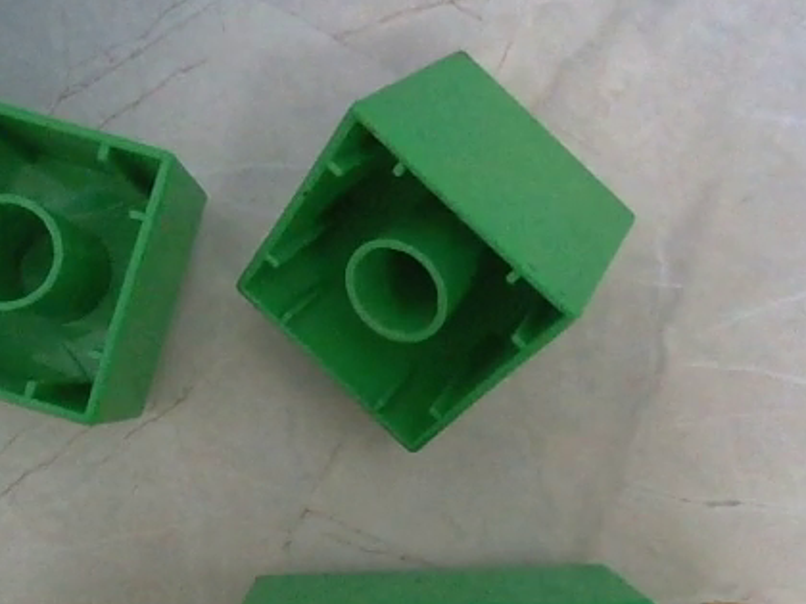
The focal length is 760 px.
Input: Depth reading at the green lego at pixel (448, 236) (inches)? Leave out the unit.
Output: 3.4
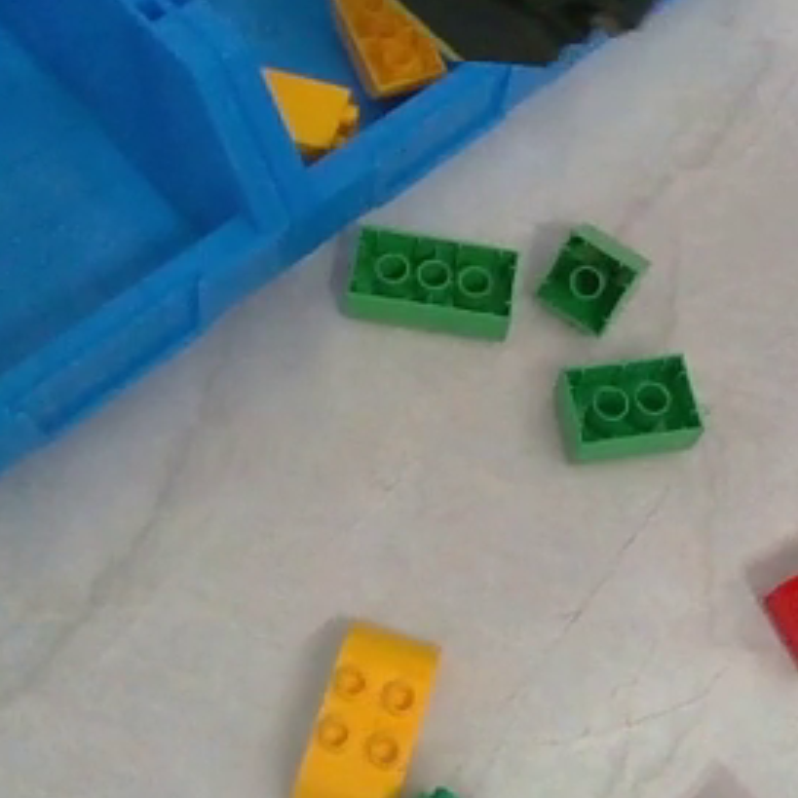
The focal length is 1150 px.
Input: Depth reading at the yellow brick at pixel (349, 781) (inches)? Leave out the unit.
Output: 13.8
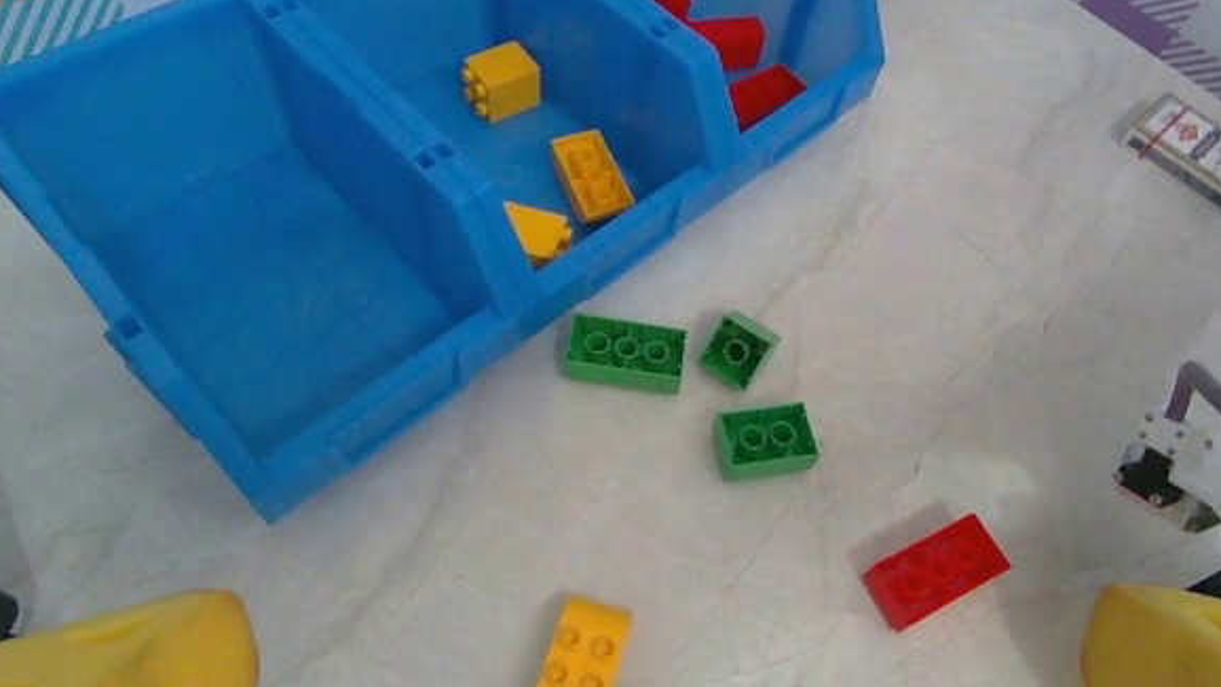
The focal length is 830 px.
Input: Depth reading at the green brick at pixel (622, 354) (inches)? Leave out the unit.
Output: 18.1
